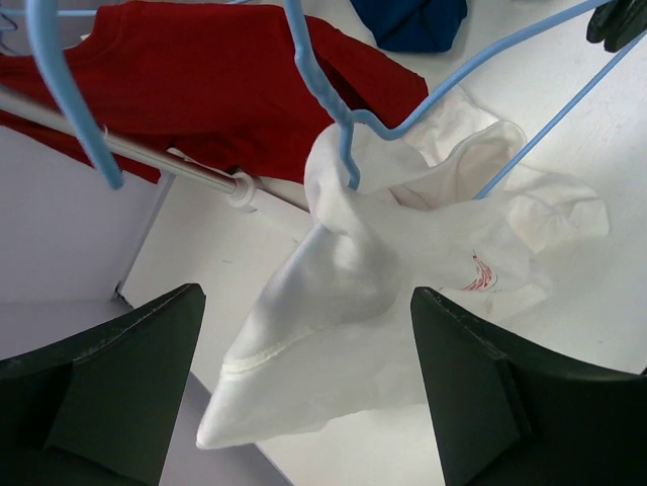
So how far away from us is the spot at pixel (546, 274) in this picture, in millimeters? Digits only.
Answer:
428
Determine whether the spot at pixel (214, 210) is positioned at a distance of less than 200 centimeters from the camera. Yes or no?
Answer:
yes
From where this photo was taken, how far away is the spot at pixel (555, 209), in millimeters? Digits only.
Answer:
407
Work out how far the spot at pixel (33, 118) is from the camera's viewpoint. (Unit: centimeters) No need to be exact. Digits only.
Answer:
36
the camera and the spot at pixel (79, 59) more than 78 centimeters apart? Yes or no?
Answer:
no
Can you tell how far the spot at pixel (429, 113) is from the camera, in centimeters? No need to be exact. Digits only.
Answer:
49
